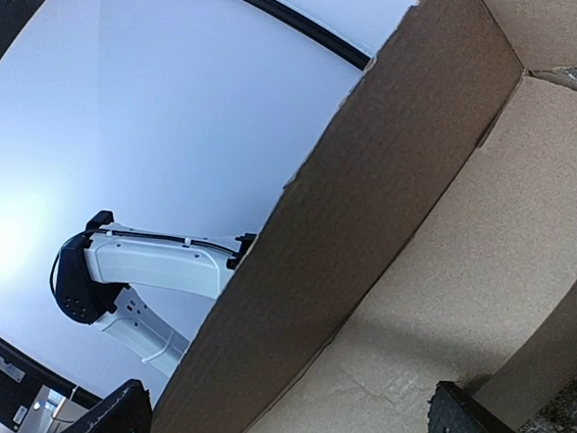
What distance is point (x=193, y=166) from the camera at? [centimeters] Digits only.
71.2
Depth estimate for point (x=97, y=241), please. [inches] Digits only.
14.0
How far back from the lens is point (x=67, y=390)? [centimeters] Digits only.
61.4
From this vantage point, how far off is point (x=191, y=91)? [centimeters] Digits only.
71.5
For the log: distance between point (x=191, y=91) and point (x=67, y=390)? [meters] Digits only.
0.731
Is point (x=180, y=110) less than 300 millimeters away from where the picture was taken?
No
